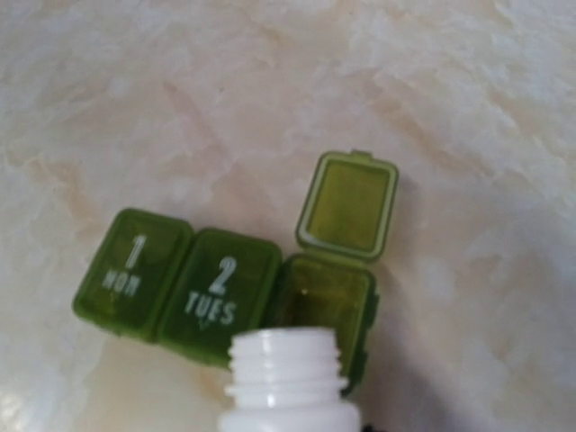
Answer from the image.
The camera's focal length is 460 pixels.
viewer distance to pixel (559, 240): 0.16 meters
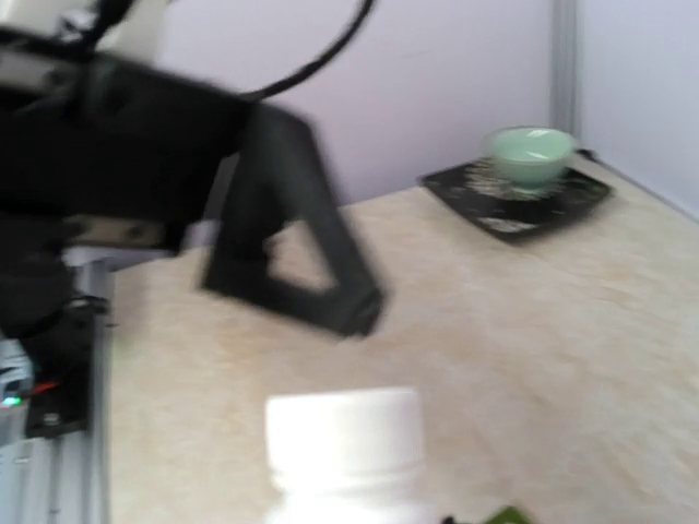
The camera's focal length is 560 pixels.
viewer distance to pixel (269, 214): 0.17 meters
